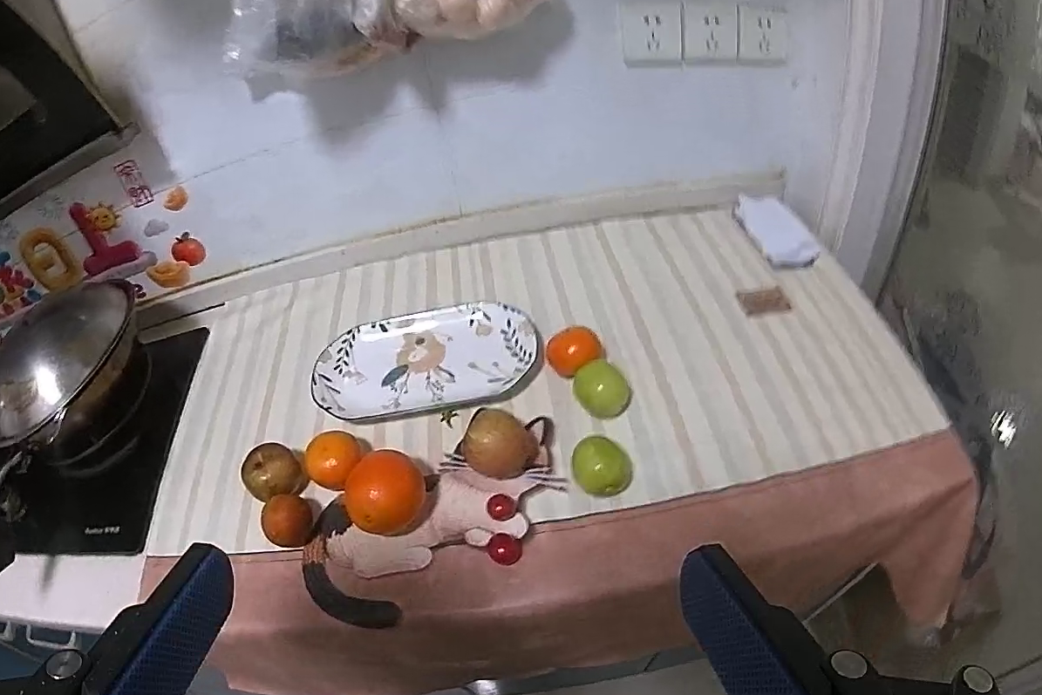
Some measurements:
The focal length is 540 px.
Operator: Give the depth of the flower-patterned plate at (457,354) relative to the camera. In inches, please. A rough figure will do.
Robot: Approximately 26 inches
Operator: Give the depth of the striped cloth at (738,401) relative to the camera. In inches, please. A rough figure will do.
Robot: Approximately 21 inches
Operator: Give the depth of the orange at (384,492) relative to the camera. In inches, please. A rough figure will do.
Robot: Approximately 19 inches
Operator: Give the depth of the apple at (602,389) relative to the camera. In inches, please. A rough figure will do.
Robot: Approximately 21 inches
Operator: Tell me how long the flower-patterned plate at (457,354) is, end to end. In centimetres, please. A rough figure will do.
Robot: Approximately 28 centimetres
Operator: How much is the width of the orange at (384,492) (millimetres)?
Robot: Approximately 77 millimetres
